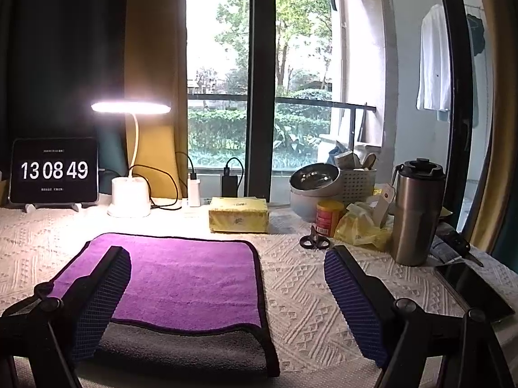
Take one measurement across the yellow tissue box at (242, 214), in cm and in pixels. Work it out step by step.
True size ≈ 11.8 cm
Endpoints: (208, 214), (268, 215)
Size in pixels = √((268 - 208)² + (215 - 214)²) = 60 px
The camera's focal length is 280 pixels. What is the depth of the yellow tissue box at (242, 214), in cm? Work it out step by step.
Distance from the camera = focal length × true size / size in pixels = 280 × 11.8 / 60 = 55.1 cm
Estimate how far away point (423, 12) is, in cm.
176.8
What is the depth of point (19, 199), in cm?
55.9
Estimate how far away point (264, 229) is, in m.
0.550
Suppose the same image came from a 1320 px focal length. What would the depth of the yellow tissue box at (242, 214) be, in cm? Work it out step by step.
Distance from the camera = focal length × true size / size in pixels = 1320 × 11.8 / 60 = 259.6 cm
